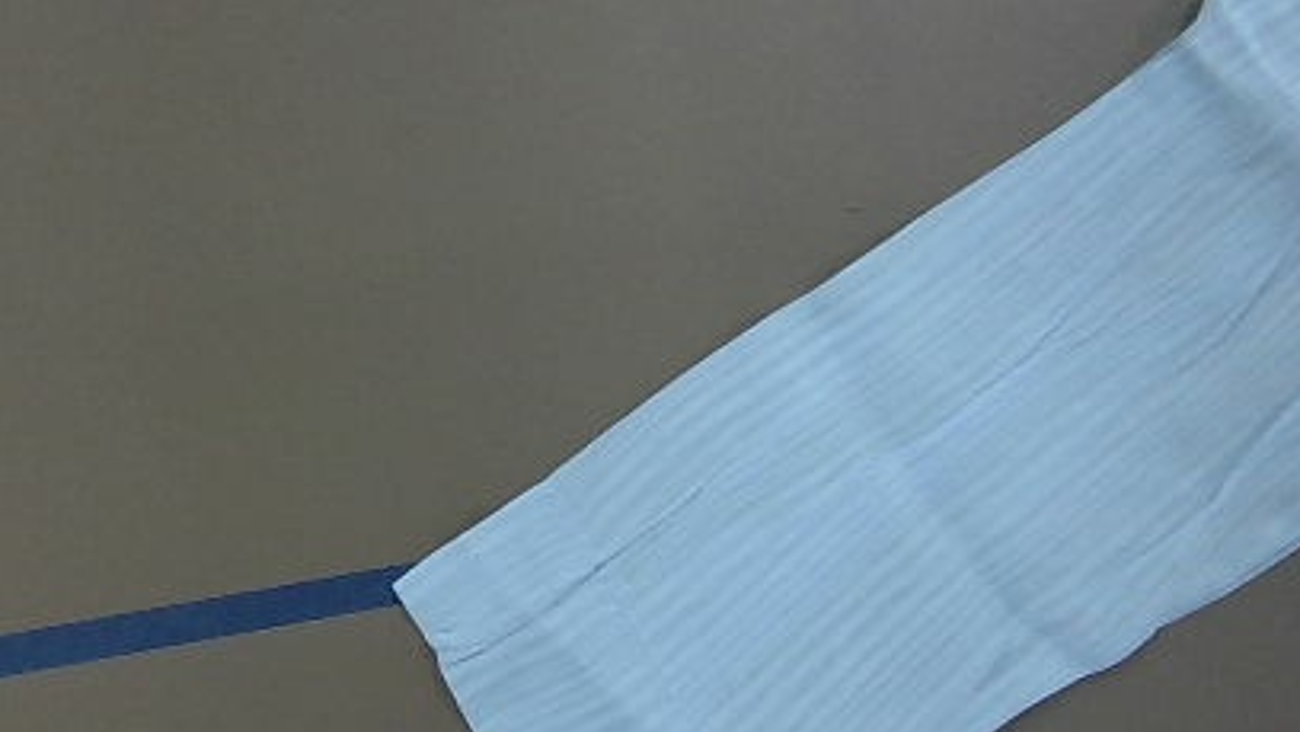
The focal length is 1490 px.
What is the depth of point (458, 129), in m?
0.402
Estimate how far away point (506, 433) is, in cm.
38.9
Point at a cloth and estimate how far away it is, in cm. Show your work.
Pixel: (1100, 388)
Edges: (940, 210), (1235, 587)
Size in the image = sqrt((1235 - 940)^2 + (587 - 210)^2) = 479 px
Real size: about 13.1 cm
Distance from the camera = focal length * real size / size in the image = 1490 * 13.1 / 479 = 40.7 cm
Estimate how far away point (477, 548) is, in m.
0.380
